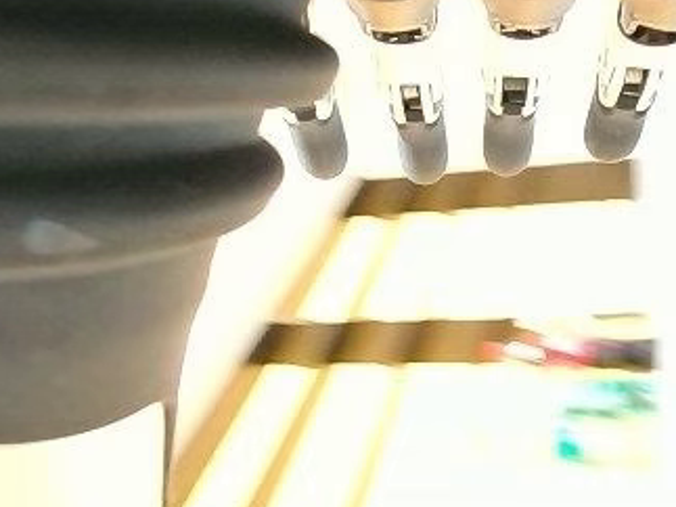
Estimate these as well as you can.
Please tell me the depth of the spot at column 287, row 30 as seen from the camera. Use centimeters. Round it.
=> 6cm
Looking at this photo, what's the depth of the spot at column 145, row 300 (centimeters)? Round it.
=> 6cm
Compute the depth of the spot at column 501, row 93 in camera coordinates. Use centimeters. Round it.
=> 16cm
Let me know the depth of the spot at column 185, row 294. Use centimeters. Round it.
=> 7cm
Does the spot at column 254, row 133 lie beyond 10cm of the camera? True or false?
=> False
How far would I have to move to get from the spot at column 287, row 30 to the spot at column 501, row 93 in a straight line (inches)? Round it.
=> 4in
